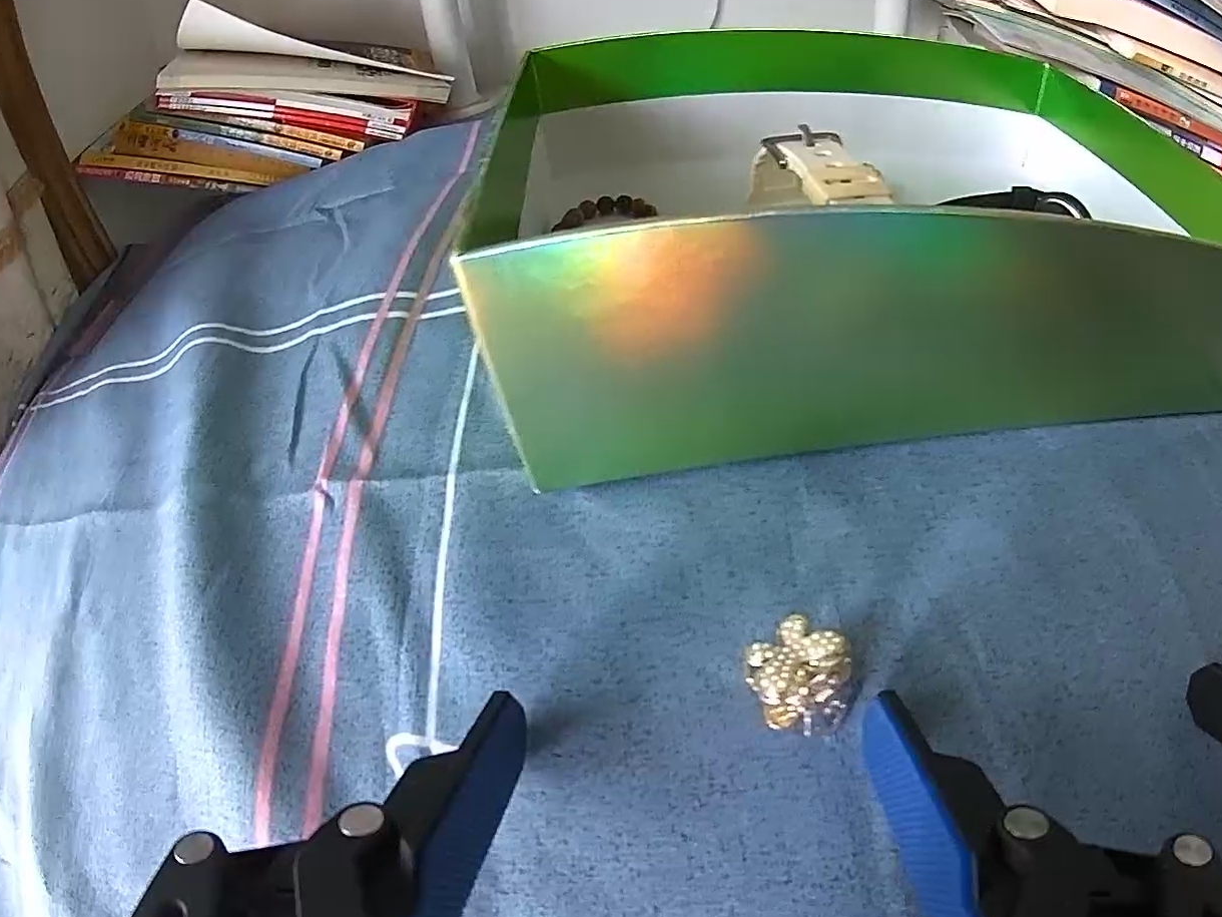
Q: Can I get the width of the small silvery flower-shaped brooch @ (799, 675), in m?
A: It measures about 0.022 m.
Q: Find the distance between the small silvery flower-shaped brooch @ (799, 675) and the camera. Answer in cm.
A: Close to 12.2 cm.
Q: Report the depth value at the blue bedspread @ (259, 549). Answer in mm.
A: The depth is 153 mm.
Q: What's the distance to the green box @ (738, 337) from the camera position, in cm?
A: The depth is 12.3 cm.
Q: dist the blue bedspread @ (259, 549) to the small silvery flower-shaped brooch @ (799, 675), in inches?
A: It comes to 6.2 in.
